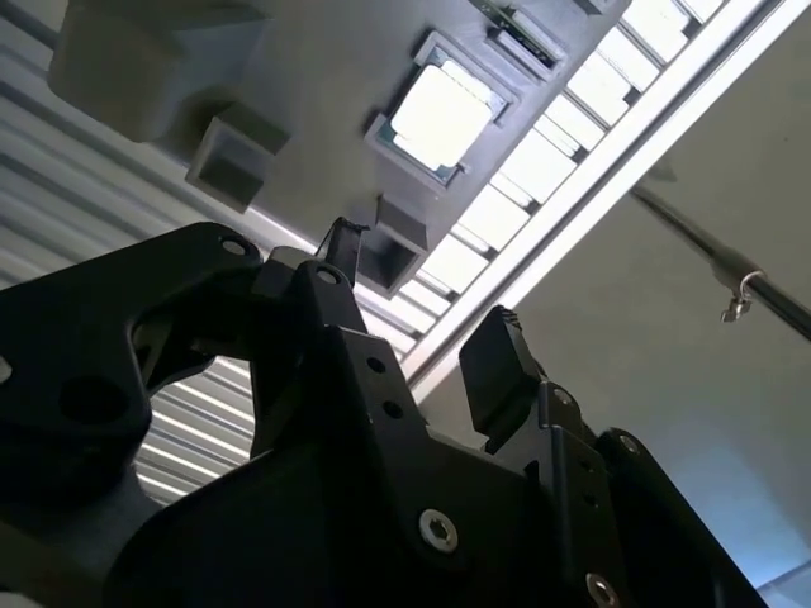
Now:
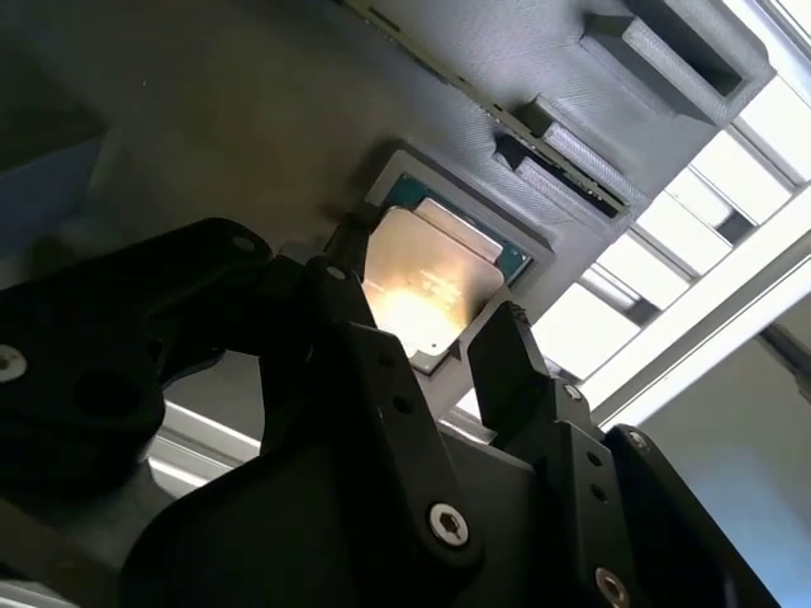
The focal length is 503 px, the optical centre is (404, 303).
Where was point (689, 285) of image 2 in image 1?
[604, 134]
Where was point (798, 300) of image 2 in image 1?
[671, 146]
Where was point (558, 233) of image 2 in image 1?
[521, 88]
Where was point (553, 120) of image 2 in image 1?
[517, 9]
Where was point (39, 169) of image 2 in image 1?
[248, 27]
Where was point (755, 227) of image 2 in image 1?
[641, 93]
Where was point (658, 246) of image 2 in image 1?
[584, 105]
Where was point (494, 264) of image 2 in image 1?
[486, 104]
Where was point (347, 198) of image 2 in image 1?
[401, 64]
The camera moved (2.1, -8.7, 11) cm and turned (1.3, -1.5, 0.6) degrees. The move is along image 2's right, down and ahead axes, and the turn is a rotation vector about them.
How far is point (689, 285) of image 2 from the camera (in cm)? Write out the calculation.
In image 1: (604, 134)
Lens distortion: small
Corrected for the turn = (604, 134) rotated by (-1.3, 1.5, -0.6) degrees = (616, 143)
Shift in y = 143 - 285 = -142 px
Pixels from centre = 143 - 303 = -160 px
Depth = (focal length × move down - pixels from centre × move ahead) / shift = (503 × (-8.7) - (-160) × 11) / (-142) = (-4376.1 - (-1760)) / (-142) = -2616.1 / (-142) = 18.4 cm
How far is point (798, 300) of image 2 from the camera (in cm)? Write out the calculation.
In image 1: (671, 146)
Lens distortion: small
Corrected for the turn = (671, 146) rotated by (-1.3, 1.5, -0.6) degrees = (685, 153)
Shift in y = 153 - 300 = -147 px
Pixels from centre = 153 - 303 = -150 px
Depth = (focal length × move down - pixels from centre × move ahead) / shift = (503 × (-8.7) - (-150) × 11) / (-147) = (-4376.1 - (-1650)) / (-147) = -2726.1 / (-147) = 18.5 cm
